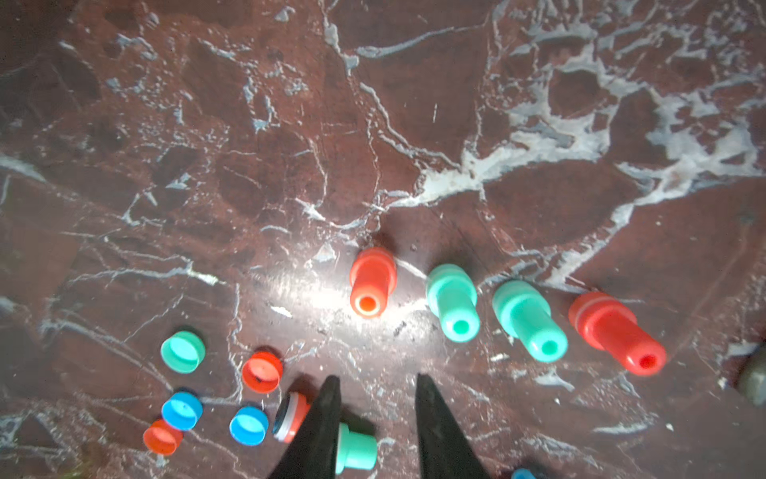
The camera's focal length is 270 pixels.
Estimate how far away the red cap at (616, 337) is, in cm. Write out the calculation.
Physical size ~ 2.4 cm
Edge pixels: (607, 350), (633, 313)
Size in the image = sqrt((633 - 607)**2 + (350 - 313)**2) = 45 px
Depth = focal length * physical size / size in the image = 270 * 2.4 / 45 = 14.4 cm
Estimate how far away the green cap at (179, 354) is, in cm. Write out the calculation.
Physical size ~ 3.0 cm
Edge pixels: (168, 366), (198, 336)
Size in the image = sqrt((198 - 168)**2 + (366 - 336)**2) = 42 px
Depth = focal length * physical size / size in the image = 270 * 3.0 / 42 = 19.3 cm
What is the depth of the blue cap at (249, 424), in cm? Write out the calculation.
Physical size ~ 2.9 cm
Edge pixels: (241, 443), (257, 409)
Size in the image = sqrt((257 - 241)**2 + (443 - 409)**2) = 38 px
Depth = focal length * physical size / size in the image = 270 * 2.9 / 38 = 20.6 cm
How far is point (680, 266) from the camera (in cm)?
14.8
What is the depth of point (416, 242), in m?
0.156
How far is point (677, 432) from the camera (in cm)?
17.9
